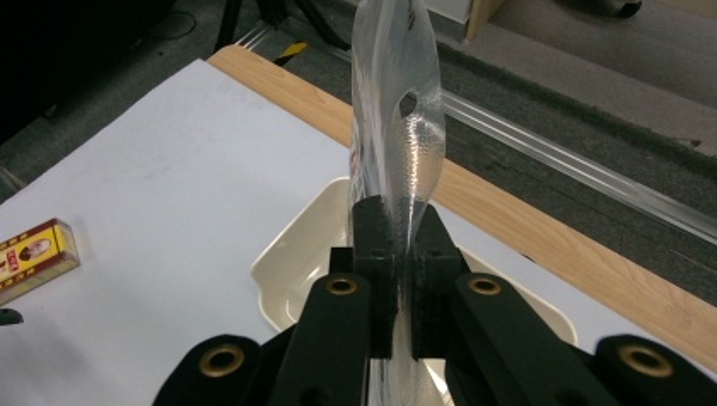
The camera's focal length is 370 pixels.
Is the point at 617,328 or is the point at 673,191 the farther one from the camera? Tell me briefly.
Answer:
The point at 673,191, by depth.
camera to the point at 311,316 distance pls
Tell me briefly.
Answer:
Looks like 63 mm.
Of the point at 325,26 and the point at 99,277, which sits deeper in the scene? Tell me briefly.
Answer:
Farther: the point at 325,26
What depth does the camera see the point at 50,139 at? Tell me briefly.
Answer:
Roughly 1318 mm from the viewpoint.
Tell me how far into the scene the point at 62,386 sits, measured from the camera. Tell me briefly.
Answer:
Approximately 354 mm.
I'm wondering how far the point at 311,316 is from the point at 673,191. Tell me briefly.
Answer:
Straight line: 1362 mm.
